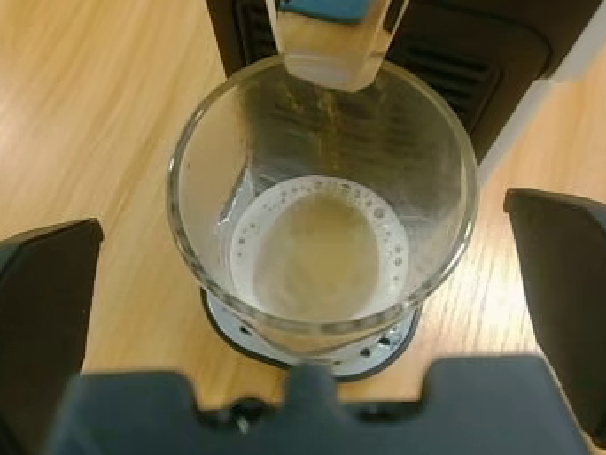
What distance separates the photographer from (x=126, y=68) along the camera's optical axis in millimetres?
268

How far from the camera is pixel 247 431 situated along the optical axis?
5.0cm

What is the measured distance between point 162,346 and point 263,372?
44mm

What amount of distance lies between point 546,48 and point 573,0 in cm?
1.3

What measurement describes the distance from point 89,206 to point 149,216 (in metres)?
0.03

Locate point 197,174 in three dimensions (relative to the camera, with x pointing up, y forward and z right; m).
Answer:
(0.013, 0.130, -0.026)

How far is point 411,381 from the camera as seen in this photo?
211 millimetres

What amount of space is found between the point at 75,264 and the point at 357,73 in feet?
0.22

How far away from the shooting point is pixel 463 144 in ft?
0.41

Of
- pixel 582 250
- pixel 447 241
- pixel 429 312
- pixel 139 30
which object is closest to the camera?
pixel 582 250

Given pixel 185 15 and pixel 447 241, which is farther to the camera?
pixel 185 15

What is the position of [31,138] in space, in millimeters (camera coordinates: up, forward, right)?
(42, 254, -130)

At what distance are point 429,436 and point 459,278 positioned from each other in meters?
0.19

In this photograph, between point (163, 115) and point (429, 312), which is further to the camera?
point (163, 115)

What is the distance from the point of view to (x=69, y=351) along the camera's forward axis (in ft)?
0.33

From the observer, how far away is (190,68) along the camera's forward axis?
268 millimetres

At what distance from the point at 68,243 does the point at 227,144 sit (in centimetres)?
5.1

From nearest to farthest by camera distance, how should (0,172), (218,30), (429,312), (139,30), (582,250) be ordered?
(582,250), (218,30), (429,312), (0,172), (139,30)

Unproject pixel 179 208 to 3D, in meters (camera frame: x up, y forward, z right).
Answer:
(0.004, 0.121, -0.028)

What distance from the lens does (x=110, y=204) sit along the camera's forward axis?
0.789 ft

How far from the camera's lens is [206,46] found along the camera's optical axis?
0.27m

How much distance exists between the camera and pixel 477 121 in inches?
5.88

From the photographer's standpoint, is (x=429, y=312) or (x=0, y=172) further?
(x=0, y=172)
